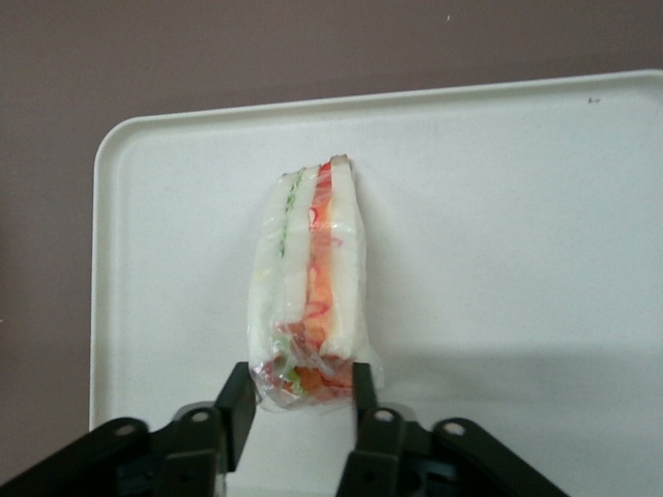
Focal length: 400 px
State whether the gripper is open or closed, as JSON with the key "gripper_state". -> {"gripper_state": "open"}
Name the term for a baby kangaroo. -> A joey
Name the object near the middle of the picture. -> It is a sandwich in clear plastic wrap.
Estimate the real-world distance between the cream tray at column 497, row 207 and pixel column 303, row 386. -> Approximately 6.2 in.
Along the viewing direction, how far away is the cream tray at column 497, row 207? -> Approximately 9.5 in.
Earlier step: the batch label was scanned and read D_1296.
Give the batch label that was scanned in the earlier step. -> The batch label scanned was D_1296.
For pixel column 354, row 86 and pixel column 303, row 386, whose distance to the camera is larger? -> Pixel column 354, row 86.
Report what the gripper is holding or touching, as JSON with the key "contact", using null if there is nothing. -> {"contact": "wrapped sandwich"}
